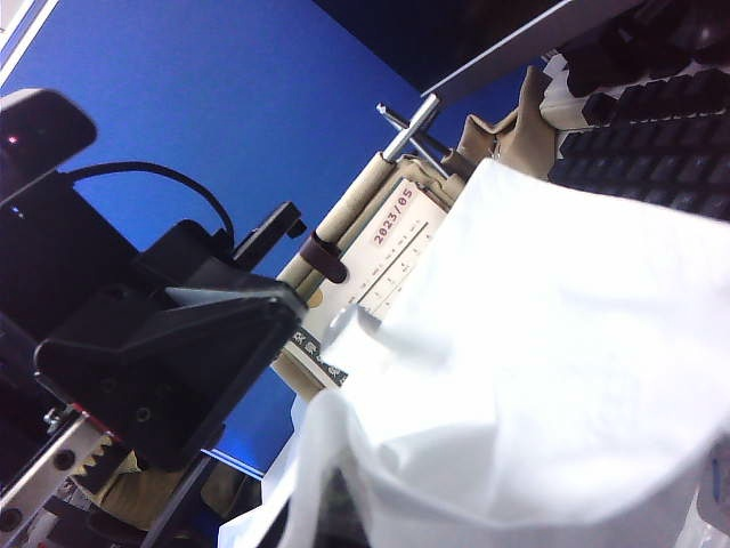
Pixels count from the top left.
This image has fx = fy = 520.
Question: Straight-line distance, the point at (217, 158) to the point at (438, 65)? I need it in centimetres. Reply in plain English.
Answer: The straight-line distance between the point at (217, 158) and the point at (438, 65) is 30.5 centimetres.

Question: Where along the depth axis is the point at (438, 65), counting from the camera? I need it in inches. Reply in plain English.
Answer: The camera is separated from the point at (438, 65) by 11.5 inches.

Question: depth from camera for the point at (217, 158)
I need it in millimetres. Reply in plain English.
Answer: In camera coordinates, the point at (217, 158) has a depth of 527 millimetres.

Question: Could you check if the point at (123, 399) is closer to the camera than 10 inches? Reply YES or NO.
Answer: YES

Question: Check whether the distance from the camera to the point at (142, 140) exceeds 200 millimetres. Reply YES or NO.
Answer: YES

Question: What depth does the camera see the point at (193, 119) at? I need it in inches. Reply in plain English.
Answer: Relative to the camera, the point at (193, 119) sits at a depth of 20.3 inches.

